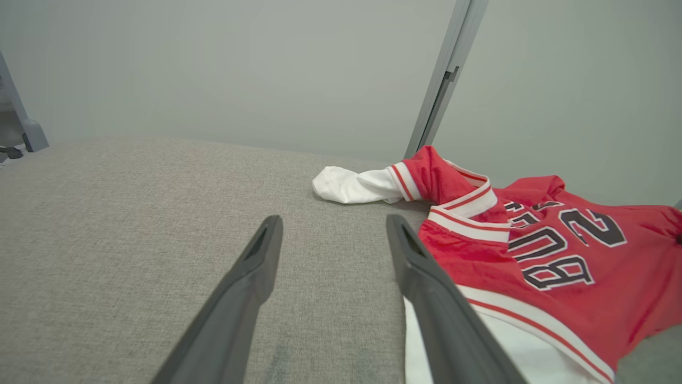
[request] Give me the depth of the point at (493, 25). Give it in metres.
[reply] 0.576 m.
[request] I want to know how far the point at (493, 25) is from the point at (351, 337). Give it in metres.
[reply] They're about 0.702 m apart.
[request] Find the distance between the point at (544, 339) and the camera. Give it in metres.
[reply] Maybe 0.168 m.
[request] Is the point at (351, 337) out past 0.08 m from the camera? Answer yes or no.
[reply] yes
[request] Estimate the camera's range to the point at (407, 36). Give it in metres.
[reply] Roughly 0.571 m from the viewpoint.
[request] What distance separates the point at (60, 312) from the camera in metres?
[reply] 0.149 m from the camera.
